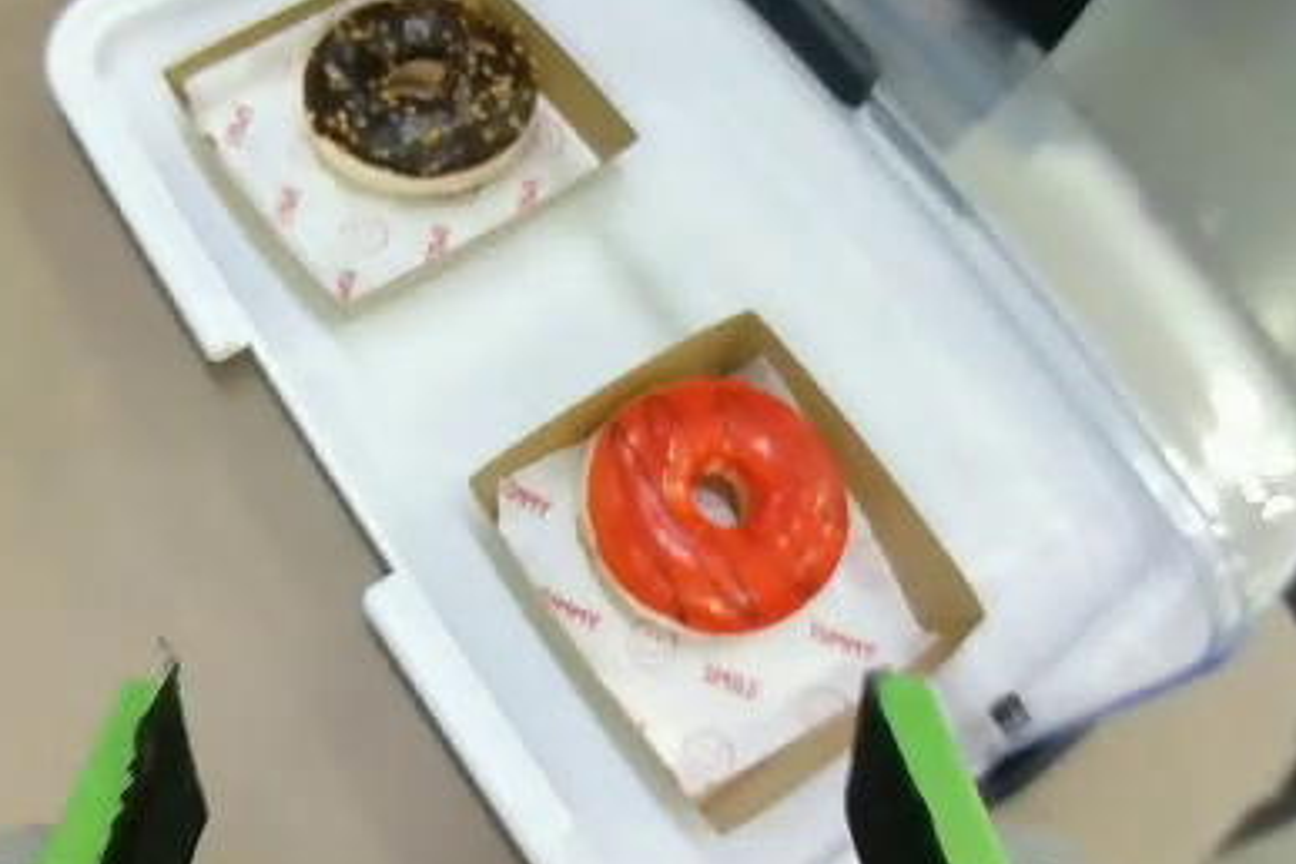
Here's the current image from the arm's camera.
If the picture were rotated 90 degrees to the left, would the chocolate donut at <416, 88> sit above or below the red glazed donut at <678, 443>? below
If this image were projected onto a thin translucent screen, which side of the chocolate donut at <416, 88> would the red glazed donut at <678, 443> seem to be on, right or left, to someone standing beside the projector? right
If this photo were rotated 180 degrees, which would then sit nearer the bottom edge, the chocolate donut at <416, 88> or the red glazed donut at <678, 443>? the chocolate donut
